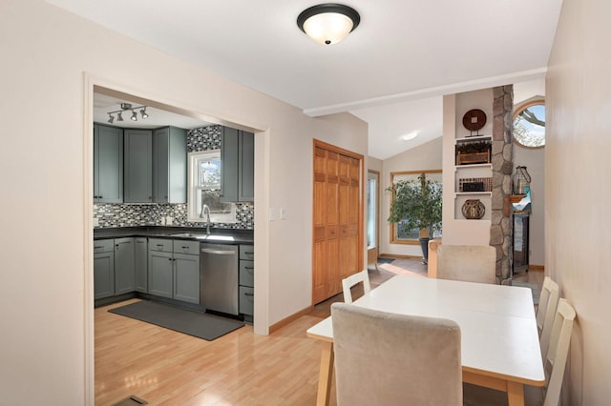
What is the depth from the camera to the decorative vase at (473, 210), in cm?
473.0
